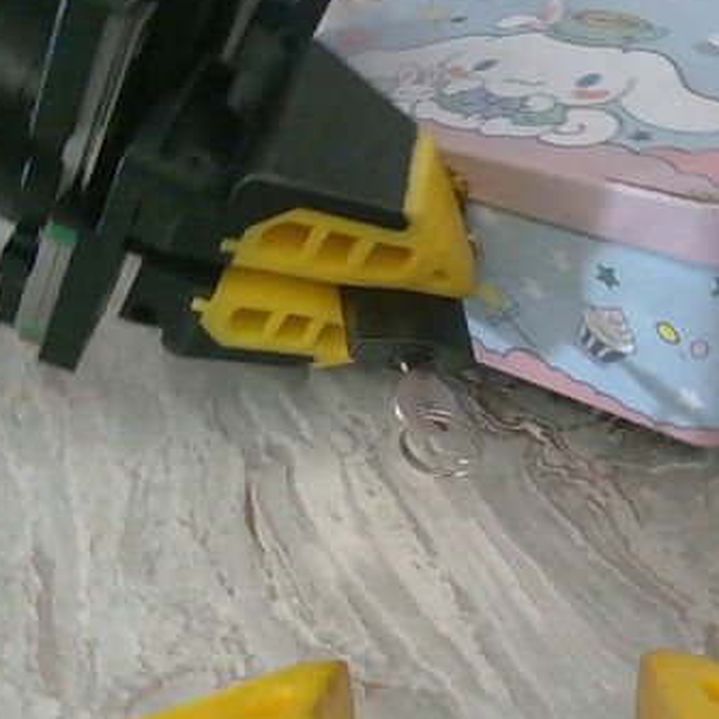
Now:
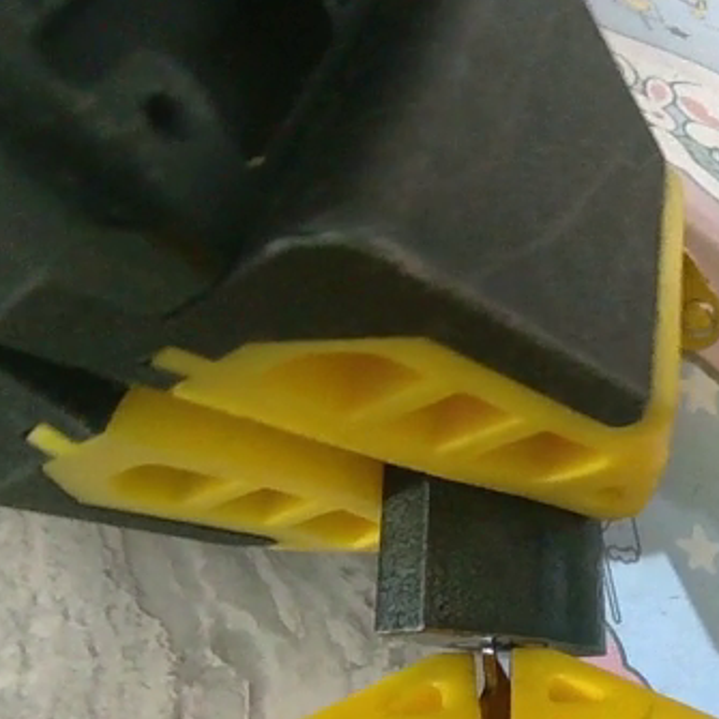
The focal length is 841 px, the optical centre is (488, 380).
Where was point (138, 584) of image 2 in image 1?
[223, 427]
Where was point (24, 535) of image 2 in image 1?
[161, 412]
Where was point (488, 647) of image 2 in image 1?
moved
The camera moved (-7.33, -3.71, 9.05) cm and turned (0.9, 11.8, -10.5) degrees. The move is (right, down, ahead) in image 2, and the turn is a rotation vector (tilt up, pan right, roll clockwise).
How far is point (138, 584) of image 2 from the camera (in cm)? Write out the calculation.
Same point in image 1: (223, 427)
Lens distortion: small
Without the rotation = (223, 427) rotated by (-0.9, -11.8, 10.5) degrees = (11, 375)
Shift in y = 375 − 584 = -209 px
Pixels from centre = 375 − 380 = -5 px
Depth = (focal length × move down − pixels from centre × move ahead) / shift = (841 × (-3.71) − (-5) × 9.05) / (-209) = (-3120.11 − (-45.25)) / (-209) = -3074.86 / (-209) = 14.7 cm
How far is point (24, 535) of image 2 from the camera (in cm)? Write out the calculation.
Same point in image 1: (161, 412)
Lens distortion: small
Without the rotation = (161, 412) rotated by (-0.9, -11.8, 10.5) degrees = (-60, 346)
Shift in y = 346 − 535 = -189 px
Pixels from centre = 346 − 380 = -34 px
Depth = (focal length × move down − pixels from centre × move ahead) / shift = (841 × (-3.71) − (-34) × 9.05) / (-189) = (-3120.11 − (-307.7)) / (-189) = -2812.41 / (-189) = 14.9 cm
